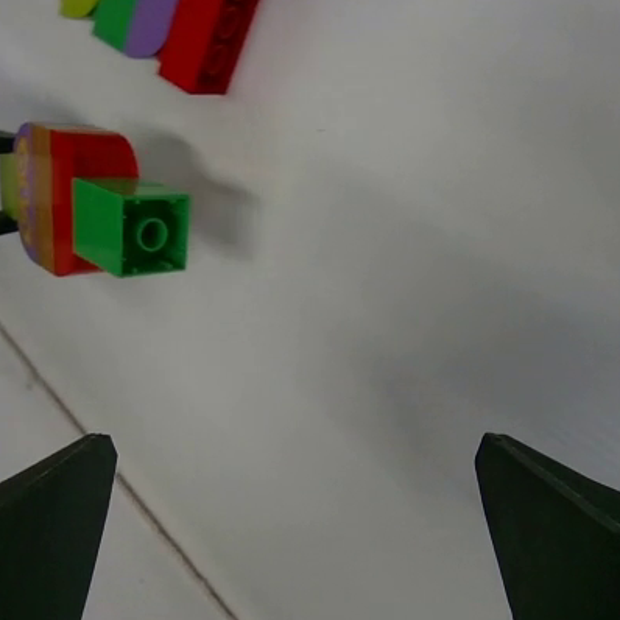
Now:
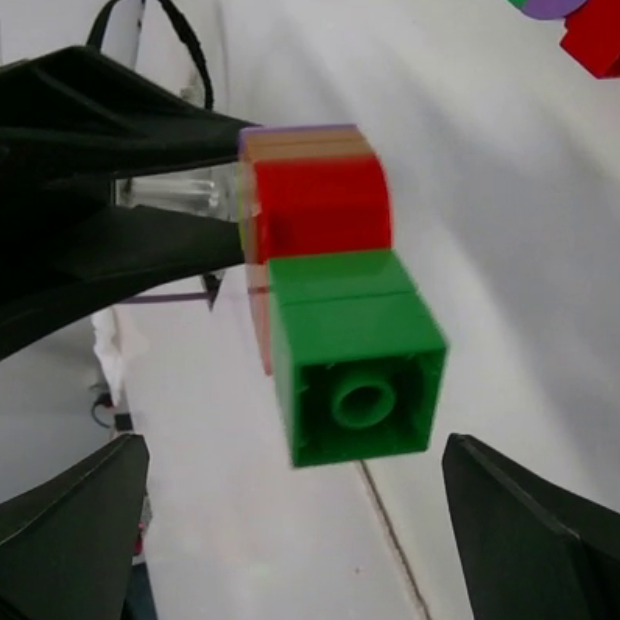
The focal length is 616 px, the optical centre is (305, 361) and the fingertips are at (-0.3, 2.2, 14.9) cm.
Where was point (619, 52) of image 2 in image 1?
[196, 74]
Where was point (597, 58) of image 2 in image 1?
[186, 81]
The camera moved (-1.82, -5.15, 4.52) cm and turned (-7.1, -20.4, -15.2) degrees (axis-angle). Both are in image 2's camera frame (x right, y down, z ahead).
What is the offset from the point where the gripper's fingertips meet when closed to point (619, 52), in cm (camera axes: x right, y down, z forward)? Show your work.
In image 1: (196, 74)
Lens distortion: small
Without the rotation = (196, 74) rotated by (7.1, 20.4, 15.2) degrees = (514, -24)
Shift in x = 514 − 619 = -105 px
Pixels from centre = 514 − 305 = 209 px
Depth = (focal length × move right − pixels from centre × move ahead) / shift = (616 × (-1.82) − 209 × 4.52) / (-105) = (-1121.12 − 944.68) / (-105) = -2065.8 / (-105) = 19.7 cm
Right of the camera ≈ 10.2 cm
Down from the camera ≈ -10.1 cm
From the fingertips = (right, down, depth) − fingertips = (10.2, -10.1, 19.7) − (-0.3, 2.2, 14.9) = (10.5, -12.3, 4.8) cm
Would the fingertips close on that exact spot? no
